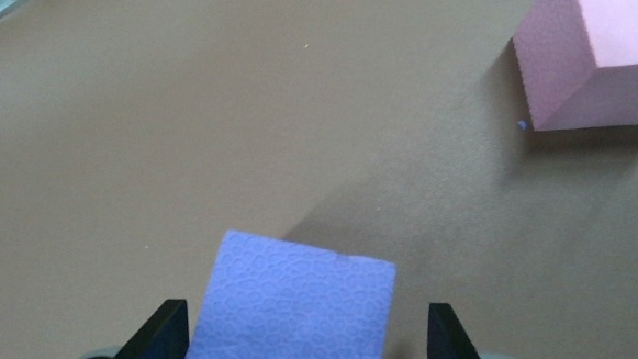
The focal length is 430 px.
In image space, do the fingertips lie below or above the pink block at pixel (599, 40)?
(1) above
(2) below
2
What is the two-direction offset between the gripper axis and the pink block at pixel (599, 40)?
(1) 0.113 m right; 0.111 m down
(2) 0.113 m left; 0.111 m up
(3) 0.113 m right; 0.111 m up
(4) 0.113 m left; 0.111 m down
3
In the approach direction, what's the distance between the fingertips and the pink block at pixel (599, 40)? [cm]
1.0 cm
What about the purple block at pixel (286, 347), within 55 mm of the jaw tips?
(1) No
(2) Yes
2
